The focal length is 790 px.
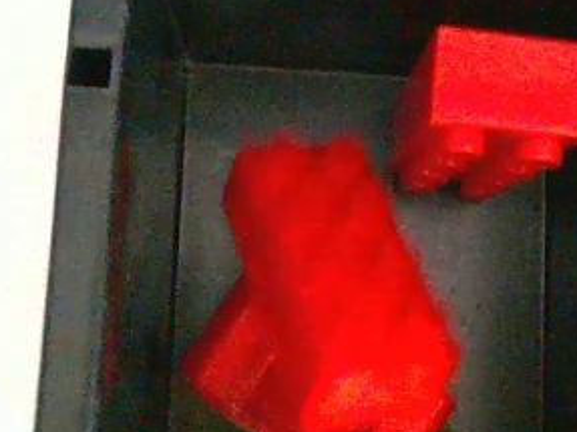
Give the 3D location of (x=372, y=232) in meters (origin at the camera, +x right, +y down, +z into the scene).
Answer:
(0.019, 0.004, 0.177)

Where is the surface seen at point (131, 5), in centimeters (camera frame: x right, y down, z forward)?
(-2.7, -3.7, 14.0)

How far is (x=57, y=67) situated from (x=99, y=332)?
0.347 feet

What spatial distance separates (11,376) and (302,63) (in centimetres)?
10.9

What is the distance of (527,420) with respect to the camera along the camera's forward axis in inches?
8.01

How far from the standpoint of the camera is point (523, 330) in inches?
8.10

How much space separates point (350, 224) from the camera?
0.176 metres

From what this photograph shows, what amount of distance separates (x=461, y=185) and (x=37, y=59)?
116 millimetres

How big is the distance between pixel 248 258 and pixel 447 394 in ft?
0.187

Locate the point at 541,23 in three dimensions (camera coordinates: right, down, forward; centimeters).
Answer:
(5.5, -4.2, 16.6)

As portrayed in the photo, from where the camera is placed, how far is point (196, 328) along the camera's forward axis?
205mm

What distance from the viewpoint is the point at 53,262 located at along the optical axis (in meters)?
0.132

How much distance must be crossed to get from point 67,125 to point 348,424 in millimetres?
87

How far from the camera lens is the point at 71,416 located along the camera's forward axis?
0.130 metres

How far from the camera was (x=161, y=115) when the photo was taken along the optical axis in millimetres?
177

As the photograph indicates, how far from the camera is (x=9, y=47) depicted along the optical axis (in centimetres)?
21.5

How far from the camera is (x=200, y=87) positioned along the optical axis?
8.31 inches

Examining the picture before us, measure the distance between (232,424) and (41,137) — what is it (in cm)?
8.9
